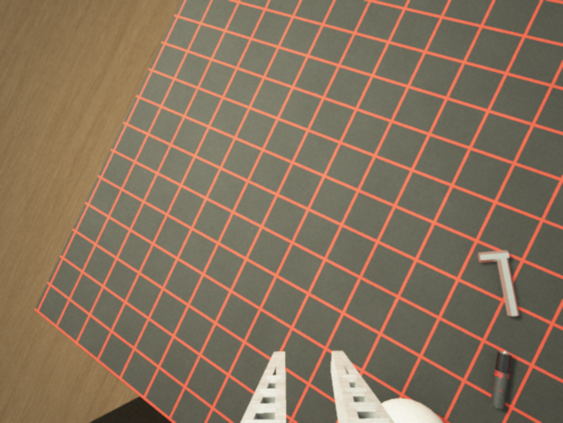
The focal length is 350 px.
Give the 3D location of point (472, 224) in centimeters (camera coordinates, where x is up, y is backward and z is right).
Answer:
(-1.2, -32.5, 17.6)

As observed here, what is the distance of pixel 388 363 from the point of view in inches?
12.99

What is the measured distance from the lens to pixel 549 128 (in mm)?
317

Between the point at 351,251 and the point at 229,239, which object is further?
the point at 229,239

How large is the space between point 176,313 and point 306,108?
0.898 ft

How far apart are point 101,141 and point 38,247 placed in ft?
1.650

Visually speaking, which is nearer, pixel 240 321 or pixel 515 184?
pixel 515 184

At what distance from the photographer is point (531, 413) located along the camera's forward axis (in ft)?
0.959

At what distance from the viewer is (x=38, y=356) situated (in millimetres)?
1357

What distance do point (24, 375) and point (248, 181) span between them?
4.969 feet

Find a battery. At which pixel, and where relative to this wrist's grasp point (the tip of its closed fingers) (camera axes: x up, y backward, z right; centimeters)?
[500,379], offset (-7.6, -14.5, 17.1)

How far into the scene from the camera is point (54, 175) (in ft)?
4.788

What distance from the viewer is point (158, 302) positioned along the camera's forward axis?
16.26 inches

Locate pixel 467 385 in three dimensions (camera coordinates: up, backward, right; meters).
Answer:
(-0.152, -0.309, 0.163)

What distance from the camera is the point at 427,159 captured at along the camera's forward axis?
34.5 cm

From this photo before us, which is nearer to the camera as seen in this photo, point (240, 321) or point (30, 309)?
point (240, 321)

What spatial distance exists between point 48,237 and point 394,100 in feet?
4.960

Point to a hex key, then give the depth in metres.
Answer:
(504,278), 0.305 metres

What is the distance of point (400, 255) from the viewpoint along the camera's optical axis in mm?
340
